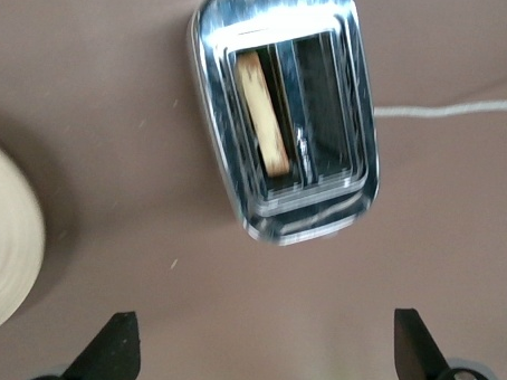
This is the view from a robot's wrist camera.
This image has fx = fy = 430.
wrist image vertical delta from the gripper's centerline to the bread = Up: 6.3 cm.
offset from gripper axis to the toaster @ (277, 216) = Left: 0.5 cm, then down: 2.4 cm.
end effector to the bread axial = 23.9 cm.
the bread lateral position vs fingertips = Left: 1.7 cm.
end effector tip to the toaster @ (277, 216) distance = 25.5 cm.
